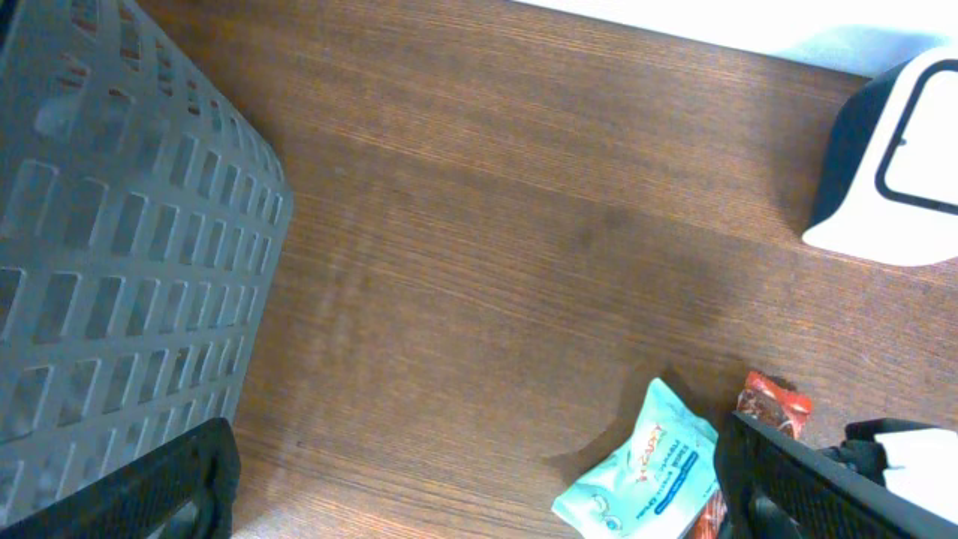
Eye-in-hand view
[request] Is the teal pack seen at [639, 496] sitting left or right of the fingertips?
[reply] right
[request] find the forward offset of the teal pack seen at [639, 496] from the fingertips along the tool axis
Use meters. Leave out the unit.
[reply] 0.166
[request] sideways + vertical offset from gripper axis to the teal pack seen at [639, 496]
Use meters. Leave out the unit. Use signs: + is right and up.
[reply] [0.113, -0.219]
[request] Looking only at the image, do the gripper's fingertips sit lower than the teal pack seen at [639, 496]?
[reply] no
